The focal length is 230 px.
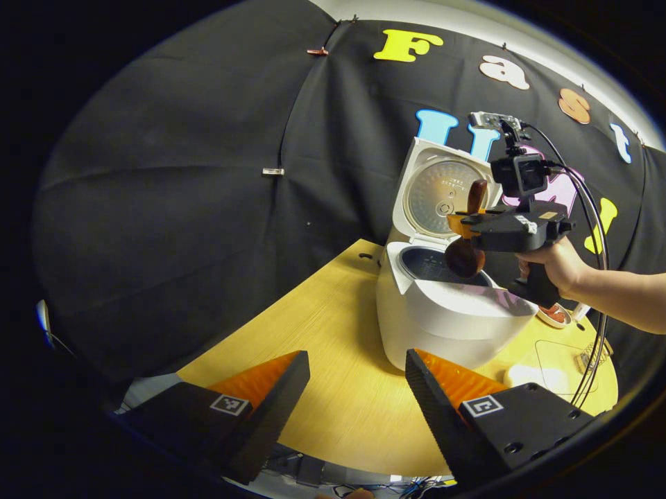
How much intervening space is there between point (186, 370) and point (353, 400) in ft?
0.882

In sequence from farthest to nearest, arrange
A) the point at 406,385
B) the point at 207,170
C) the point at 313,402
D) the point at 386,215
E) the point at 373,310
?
the point at 386,215 > the point at 207,170 > the point at 373,310 > the point at 406,385 > the point at 313,402

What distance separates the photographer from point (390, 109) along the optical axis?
706mm

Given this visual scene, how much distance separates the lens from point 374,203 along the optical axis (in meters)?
0.856

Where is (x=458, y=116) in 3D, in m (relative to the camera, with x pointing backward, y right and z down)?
(-0.612, 0.472, -0.601)

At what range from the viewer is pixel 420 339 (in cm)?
26.0

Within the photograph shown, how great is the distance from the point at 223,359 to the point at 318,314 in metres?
0.226

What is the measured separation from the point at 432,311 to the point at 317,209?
2.523 feet

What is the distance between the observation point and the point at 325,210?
3.028ft

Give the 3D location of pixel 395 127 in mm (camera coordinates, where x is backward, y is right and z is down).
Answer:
(-736, 236, -556)

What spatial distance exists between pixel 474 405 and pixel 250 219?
2.987 feet

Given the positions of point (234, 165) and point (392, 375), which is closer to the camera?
point (392, 375)

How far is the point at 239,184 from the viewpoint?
731 millimetres

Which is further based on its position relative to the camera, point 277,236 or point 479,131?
point 277,236

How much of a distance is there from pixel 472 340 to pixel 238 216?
32.76 inches

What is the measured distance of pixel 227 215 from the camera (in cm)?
74.2

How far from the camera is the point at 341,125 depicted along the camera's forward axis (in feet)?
2.552

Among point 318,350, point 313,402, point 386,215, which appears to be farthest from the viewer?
point 386,215

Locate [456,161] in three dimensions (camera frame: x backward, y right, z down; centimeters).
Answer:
(-37.6, 25.3, -21.4)

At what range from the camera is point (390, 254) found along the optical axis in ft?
1.447

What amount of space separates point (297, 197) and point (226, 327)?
2.475 ft

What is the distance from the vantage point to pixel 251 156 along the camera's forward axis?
28.13 inches

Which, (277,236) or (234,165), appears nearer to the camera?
(234,165)
